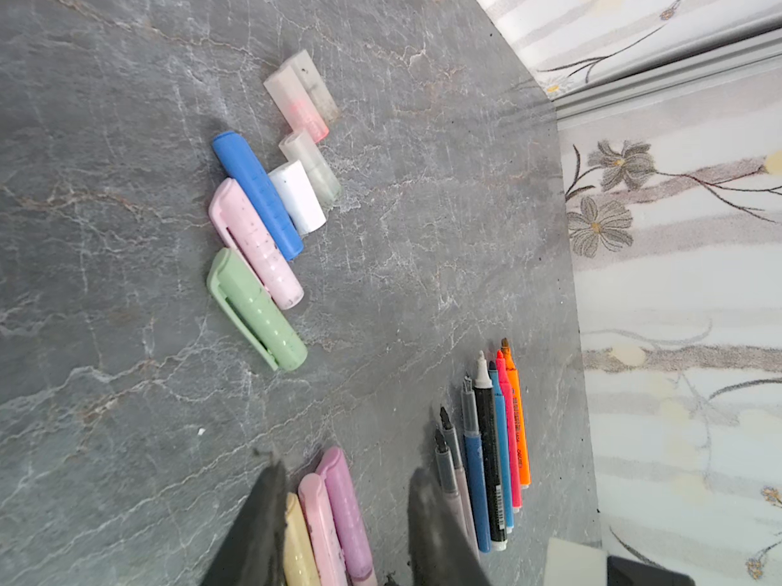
> what correction lines the end effector up with the blue pen cap located at (230, 146)? horizontal and vertical
Give it in cm. A rough figure will do.
5 left, then 4 up
> After a 16 centimetres push forward along its pointing axis, is the end effector still shy of the purple cap located at (332, 467)? (yes/no)
no
> What distance is the pink cap located at (235, 218) from the robot's fingertips in cm? A rough figure will do. Digits only.
10
> The blue pen cap located at (230, 146): still ahead of the fingertips after they advance 5.8 centimetres in the direction they face? (yes/no)
yes
